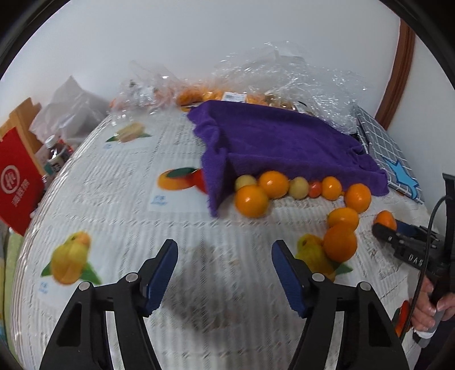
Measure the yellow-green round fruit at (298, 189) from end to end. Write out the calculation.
True span ~ 2.7 cm
Endpoints: (297, 199), (300, 176)
Span in the image = sqrt((300 - 297)**2 + (199 - 176)**2) = 23 px
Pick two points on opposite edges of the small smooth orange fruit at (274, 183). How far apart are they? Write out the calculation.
True span ~ 3.4 cm
Endpoints: (265, 172), (284, 195)
Span in the image = sqrt((284 - 265)**2 + (195 - 172)**2) = 30 px
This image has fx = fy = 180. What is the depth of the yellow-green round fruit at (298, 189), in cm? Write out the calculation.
Depth = focal length * true span / span in the image = 180 * 2.7 / 23 = 21.1 cm
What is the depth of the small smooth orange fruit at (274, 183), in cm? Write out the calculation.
Depth = focal length * true span / span in the image = 180 * 3.4 / 30 = 20.4 cm
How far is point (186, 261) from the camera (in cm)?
13.9
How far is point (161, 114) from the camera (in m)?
0.324
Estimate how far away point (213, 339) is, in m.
0.098
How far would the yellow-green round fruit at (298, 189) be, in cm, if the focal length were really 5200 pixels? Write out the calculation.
Depth = focal length * true span / span in the image = 5200 * 2.7 / 23 = 610.4 cm
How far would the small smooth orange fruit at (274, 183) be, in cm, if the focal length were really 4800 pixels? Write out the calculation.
Depth = focal length * true span / span in the image = 4800 * 3.4 / 30 = 544.0 cm
